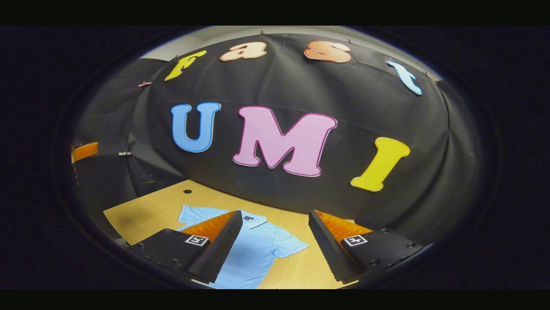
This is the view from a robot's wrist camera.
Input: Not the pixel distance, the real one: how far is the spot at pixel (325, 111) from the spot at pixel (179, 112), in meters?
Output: In the real scene, the spot at pixel (325, 111) and the spot at pixel (179, 112) are separated by 0.690 m, point to point.
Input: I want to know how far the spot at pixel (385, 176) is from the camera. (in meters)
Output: The depth of the spot at pixel (385, 176) is 0.454 m.
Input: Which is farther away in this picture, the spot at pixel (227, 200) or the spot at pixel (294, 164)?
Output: Between the spot at pixel (294, 164) and the spot at pixel (227, 200), the one that lies farther from the camera is the spot at pixel (227, 200).
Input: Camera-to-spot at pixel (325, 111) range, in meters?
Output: From the viewpoint of this photo, the spot at pixel (325, 111) is 0.437 m away.
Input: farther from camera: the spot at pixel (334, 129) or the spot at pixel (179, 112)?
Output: In terms of distance to the camera, between the spot at pixel (334, 129) and the spot at pixel (179, 112) the larger belongs to the spot at pixel (179, 112).
